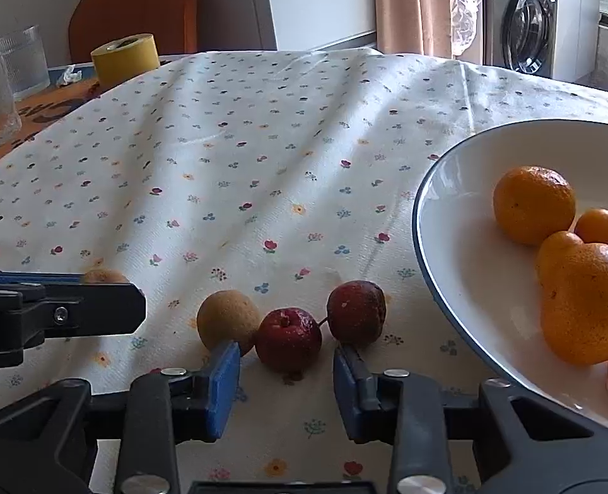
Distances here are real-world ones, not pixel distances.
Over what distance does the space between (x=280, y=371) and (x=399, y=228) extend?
0.331ft

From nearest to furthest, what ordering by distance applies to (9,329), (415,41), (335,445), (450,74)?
(9,329)
(335,445)
(450,74)
(415,41)

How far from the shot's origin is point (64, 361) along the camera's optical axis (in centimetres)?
18.8

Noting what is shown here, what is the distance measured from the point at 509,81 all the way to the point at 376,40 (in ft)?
2.80

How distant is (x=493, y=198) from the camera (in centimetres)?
20.8

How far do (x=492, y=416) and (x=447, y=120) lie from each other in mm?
289

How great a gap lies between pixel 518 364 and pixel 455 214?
7.5 cm

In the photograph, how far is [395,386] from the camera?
0.318ft

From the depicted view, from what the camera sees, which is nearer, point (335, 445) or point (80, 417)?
point (80, 417)

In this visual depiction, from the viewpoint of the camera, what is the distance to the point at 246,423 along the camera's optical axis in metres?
0.16

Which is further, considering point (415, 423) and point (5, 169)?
point (5, 169)

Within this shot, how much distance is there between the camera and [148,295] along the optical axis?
0.21 meters

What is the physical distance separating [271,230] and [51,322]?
13.4cm

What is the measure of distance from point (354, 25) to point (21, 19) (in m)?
0.90

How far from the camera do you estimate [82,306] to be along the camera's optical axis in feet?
0.46

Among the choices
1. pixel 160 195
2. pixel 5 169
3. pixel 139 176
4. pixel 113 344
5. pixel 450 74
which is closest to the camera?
pixel 113 344

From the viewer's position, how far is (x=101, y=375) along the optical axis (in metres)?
0.18

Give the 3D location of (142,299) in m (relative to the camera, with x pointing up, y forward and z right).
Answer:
(-0.019, 0.166, -0.059)

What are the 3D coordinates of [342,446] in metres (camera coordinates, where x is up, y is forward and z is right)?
(-0.067, 0.149, 0.014)

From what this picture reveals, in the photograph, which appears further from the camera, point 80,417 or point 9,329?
point 9,329

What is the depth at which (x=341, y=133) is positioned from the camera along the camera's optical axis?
12.24 inches

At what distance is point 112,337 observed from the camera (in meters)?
0.19

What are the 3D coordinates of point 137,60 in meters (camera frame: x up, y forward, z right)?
(0.215, 0.489, -0.191)
